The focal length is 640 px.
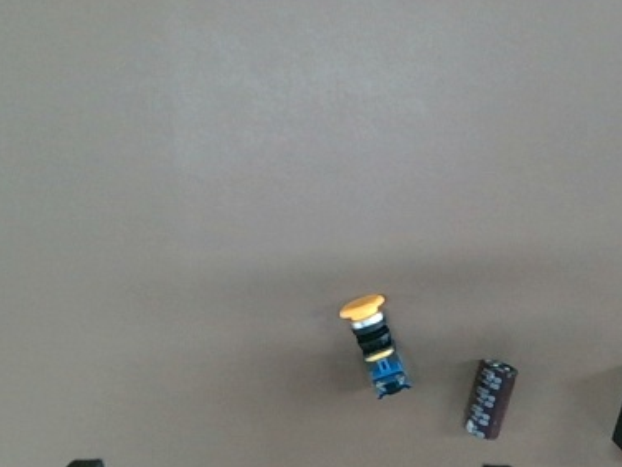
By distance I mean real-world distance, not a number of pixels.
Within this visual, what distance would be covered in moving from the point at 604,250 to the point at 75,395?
47.4cm

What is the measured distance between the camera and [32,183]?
1.795ft

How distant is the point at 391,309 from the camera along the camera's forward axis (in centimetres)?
54.0

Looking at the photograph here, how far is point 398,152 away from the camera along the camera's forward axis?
524 mm

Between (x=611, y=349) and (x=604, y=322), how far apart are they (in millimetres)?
24

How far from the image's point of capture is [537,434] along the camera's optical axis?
21.48 inches

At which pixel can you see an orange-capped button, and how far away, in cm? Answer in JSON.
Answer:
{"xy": [372, 342], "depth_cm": 51.5}

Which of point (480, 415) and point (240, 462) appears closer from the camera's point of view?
point (480, 415)

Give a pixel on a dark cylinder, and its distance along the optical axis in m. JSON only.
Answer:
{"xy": [494, 396], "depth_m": 0.516}

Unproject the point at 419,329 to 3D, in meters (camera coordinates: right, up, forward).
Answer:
(0.093, -0.082, 0.541)

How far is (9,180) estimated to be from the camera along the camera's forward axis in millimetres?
548

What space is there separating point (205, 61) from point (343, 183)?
0.492 ft

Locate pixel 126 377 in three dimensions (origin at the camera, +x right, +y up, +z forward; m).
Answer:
(-0.161, -0.126, 0.563)

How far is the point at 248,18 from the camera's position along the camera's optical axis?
519 millimetres

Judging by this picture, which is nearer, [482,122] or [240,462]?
[482,122]

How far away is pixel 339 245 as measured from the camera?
1.761 feet

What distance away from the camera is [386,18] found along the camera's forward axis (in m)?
0.512

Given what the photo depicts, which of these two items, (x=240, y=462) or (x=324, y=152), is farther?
(x=240, y=462)

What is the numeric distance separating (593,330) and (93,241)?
432mm
